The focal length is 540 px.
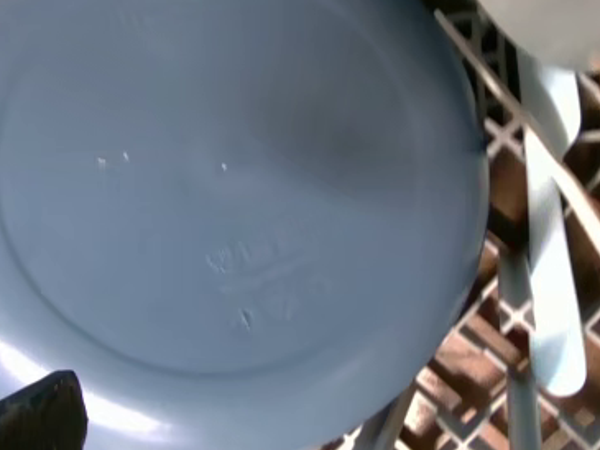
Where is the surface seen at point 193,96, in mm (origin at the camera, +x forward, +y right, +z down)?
(150, -29, -36)

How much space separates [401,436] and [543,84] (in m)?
0.18

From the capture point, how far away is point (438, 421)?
0.24 m

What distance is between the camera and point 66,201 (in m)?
0.14

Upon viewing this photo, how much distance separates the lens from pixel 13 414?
7.9 cm

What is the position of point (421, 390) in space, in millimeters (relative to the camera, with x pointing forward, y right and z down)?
(257, 60, 81)

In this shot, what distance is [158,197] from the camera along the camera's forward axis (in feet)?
0.49

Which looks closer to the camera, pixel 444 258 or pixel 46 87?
pixel 46 87

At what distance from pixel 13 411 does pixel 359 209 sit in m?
0.10

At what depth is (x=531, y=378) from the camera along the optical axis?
0.23 m

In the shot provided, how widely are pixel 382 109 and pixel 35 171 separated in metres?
0.10

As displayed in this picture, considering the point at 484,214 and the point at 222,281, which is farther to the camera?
the point at 484,214

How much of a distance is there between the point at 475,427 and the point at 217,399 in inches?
5.59

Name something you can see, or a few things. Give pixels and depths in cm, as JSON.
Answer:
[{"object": "blue bowl", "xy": [186, 196], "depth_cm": 14.9}]

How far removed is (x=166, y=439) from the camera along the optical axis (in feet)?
0.52

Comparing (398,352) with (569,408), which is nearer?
(398,352)

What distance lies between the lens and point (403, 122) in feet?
0.53

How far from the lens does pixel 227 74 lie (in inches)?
5.96
